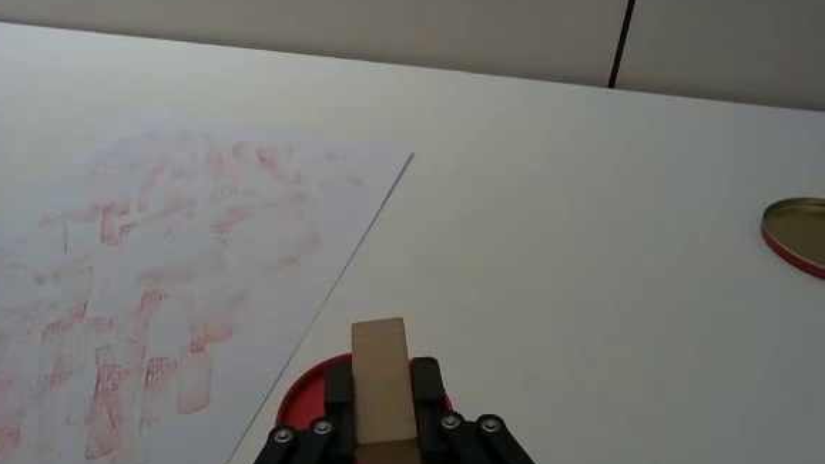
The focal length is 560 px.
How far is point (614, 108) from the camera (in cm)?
40.0
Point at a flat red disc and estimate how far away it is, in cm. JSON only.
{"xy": [299, 394], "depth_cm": 21.1}
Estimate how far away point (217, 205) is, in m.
0.32
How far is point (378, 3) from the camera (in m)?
0.47
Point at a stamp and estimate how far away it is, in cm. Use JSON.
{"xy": [384, 394], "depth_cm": 15.6}
